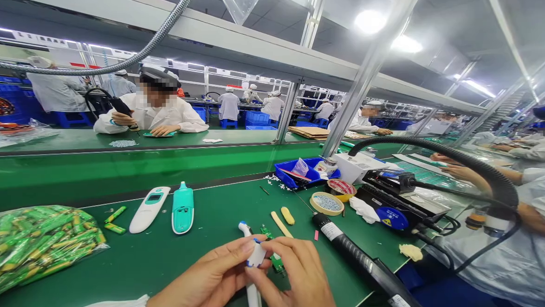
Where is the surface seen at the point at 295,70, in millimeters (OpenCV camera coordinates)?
(102, -485, 608)

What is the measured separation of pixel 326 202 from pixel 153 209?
0.431m

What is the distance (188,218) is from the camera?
0.296m

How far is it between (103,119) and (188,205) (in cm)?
75.0

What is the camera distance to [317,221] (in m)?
0.351

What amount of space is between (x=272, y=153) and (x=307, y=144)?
0.266 meters

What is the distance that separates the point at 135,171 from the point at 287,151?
864 millimetres

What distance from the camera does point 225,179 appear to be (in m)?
0.461

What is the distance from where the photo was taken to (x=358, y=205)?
43.0 cm

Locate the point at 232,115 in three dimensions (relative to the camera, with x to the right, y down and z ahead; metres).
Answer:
(-0.898, -1.152, 3.100)

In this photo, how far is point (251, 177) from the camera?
491mm

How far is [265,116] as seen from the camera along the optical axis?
3.259 metres

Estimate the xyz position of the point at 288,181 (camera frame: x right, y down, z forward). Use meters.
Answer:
(0.052, 0.123, 0.492)

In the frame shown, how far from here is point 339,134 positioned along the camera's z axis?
55.7 cm

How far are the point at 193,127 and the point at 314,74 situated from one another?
75.3 centimetres

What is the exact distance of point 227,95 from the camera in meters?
2.880

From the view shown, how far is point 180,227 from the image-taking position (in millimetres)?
271

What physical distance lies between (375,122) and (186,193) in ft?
31.214
